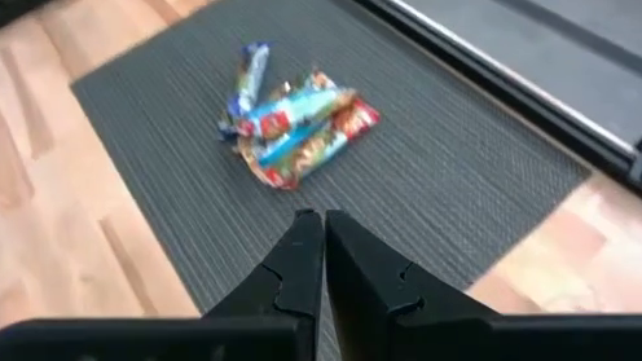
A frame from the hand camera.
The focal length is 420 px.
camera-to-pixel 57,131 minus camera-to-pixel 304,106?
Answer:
7 centimetres
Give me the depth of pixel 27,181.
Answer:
45 centimetres
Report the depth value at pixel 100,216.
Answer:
42 centimetres
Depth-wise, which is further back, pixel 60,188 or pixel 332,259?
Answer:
pixel 60,188
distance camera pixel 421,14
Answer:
51 centimetres
